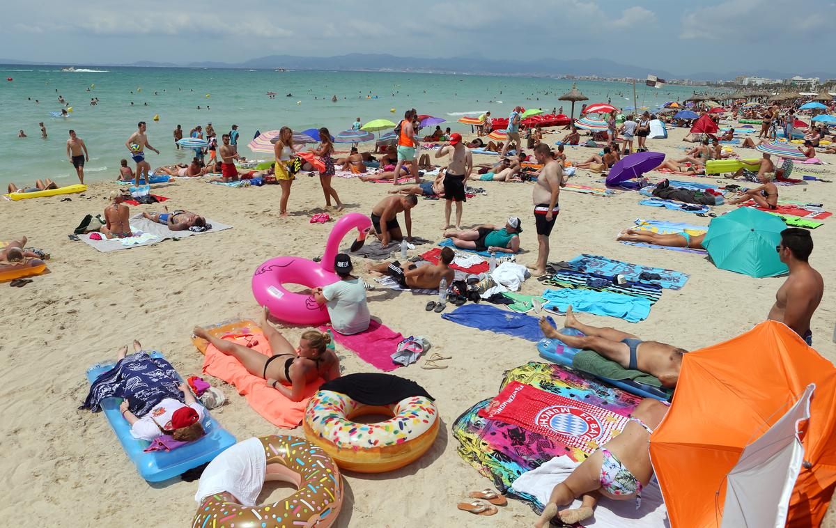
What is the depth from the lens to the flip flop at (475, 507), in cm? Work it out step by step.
Edges: (456, 504), (498, 509)
Actual size across the view ≈ 27.5 cm
Size in the image = sqrt((498 - 456)^2 + (509 - 504)^2) = 42 px
Focal length ≈ 500 px
Depth = focal length * actual size / size in the image = 500 * 27.5 / 42 = 327.4 cm
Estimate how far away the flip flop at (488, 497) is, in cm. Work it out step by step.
Edges: (470, 492), (507, 503)
Actual size across the view ≈ 26.3 cm
Size in the image = sqrt((507 - 470)^2 + (503 - 492)^2) = 39 px
Depth = focal length * actual size / size in the image = 500 * 26.3 / 39 = 337.2 cm
